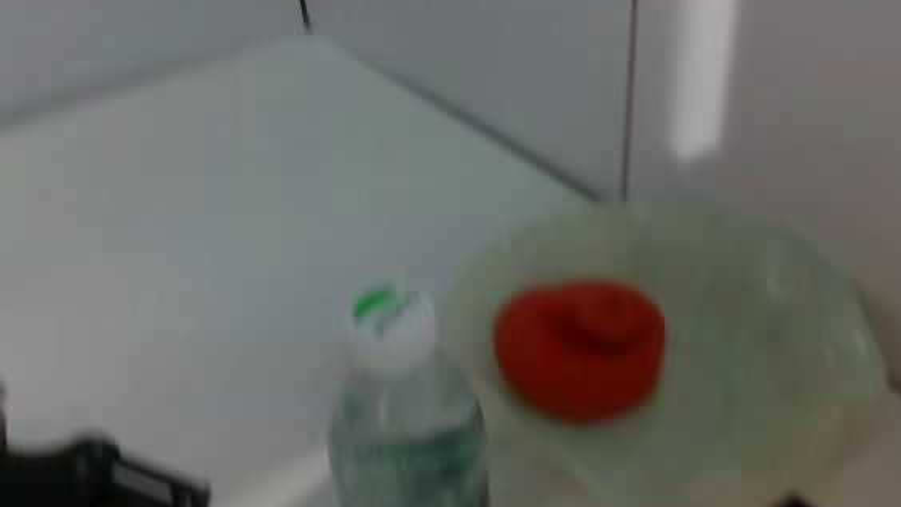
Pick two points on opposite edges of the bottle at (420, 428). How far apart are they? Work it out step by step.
Physical size: about 5.6 cm
Endpoints: (332, 433), (483, 426)
Apparent size = sqrt((483 - 332)^2 + (433 - 426)^2) = 151 px
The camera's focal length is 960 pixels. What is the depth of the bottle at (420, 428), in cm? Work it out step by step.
Distance from the camera = focal length * physical size / apparent size = 960 * 5.6 / 151 = 35.6 cm
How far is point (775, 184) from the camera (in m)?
0.53
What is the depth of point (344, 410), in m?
0.35
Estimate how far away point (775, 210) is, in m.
0.54
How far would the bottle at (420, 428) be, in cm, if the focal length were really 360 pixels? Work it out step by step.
Distance from the camera = focal length * physical size / apparent size = 360 * 5.6 / 151 = 13.4 cm
